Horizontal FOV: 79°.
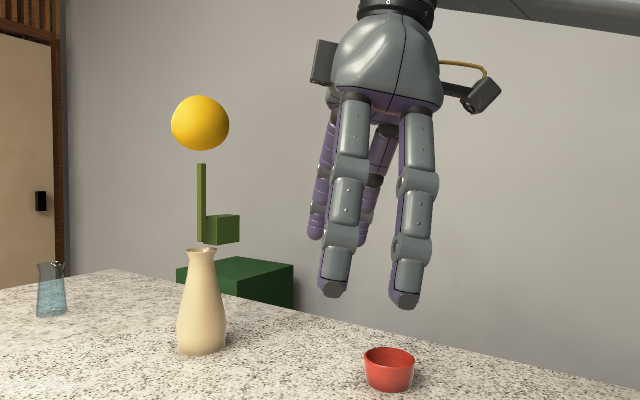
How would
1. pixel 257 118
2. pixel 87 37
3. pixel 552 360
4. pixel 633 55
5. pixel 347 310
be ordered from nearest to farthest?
pixel 633 55 < pixel 552 360 < pixel 347 310 < pixel 257 118 < pixel 87 37

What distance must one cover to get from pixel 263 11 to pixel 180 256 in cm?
145.2

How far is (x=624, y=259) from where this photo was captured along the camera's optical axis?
3.945ft

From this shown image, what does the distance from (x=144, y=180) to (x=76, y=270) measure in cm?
114.2

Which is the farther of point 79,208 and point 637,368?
point 79,208

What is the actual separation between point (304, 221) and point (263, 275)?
35.7 centimetres

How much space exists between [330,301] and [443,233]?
613mm

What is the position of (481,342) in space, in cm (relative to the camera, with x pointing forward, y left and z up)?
(143.7, -59.3, -52.3)

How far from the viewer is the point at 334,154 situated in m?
0.247

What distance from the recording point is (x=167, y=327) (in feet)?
3.565

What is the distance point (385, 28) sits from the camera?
10.37 inches

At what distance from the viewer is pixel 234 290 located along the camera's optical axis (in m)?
1.487

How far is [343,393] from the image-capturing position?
0.758 m

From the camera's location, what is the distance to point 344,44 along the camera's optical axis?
29.0 cm

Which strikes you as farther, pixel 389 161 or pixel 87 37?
pixel 87 37

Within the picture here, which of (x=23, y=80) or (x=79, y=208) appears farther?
(x=79, y=208)

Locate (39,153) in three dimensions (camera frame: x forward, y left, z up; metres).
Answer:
(2.758, 1.976, 0.328)

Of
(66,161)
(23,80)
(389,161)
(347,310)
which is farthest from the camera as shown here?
(66,161)

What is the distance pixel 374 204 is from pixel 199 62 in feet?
6.913

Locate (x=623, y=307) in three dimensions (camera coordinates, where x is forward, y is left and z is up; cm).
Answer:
(120.8, -93.6, -33.2)

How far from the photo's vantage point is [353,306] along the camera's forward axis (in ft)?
5.653

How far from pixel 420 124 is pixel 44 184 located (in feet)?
10.645

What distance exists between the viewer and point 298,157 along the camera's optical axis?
6.094 ft
